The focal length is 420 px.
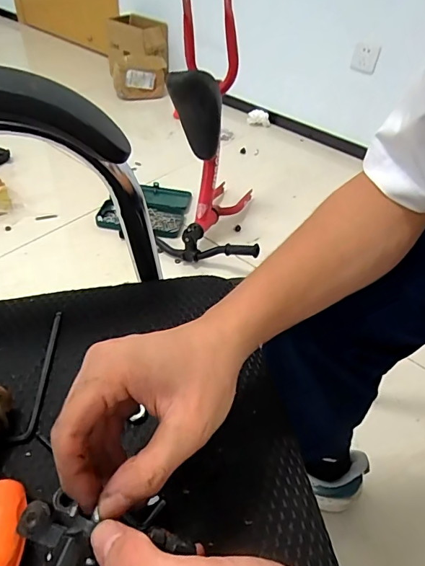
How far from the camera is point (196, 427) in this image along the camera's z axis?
0.709 ft

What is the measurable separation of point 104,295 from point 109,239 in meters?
0.812

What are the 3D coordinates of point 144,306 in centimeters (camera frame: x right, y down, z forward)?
(-6.6, 2.3, 40.2)

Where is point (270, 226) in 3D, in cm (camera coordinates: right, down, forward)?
(17.6, -17.4, 128.1)

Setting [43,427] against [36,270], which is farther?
[36,270]

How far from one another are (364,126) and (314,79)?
10.86 inches

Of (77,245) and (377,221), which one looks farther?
(77,245)

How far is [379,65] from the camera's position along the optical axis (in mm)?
1454

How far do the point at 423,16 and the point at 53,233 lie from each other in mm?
1372

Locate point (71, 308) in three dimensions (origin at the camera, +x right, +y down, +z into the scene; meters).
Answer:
(-0.135, 0.024, 0.397)

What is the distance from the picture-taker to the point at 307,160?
5.123 feet

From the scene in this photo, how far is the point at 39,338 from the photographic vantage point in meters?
0.372

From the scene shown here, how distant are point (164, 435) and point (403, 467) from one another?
2.476 feet

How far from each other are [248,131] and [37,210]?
87.7 centimetres

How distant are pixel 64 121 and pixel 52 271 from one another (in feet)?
2.756

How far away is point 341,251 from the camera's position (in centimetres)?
31.7

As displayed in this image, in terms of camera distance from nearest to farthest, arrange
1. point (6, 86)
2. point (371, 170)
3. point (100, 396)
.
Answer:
1. point (100, 396)
2. point (6, 86)
3. point (371, 170)

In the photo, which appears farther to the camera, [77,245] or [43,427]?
[77,245]

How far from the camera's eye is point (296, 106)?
4.978 feet

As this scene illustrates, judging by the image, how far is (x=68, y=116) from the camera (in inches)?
11.64

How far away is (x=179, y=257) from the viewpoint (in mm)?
1123

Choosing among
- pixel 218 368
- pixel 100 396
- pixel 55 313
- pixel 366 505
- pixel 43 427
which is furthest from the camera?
pixel 366 505

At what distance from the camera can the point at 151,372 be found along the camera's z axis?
219 mm
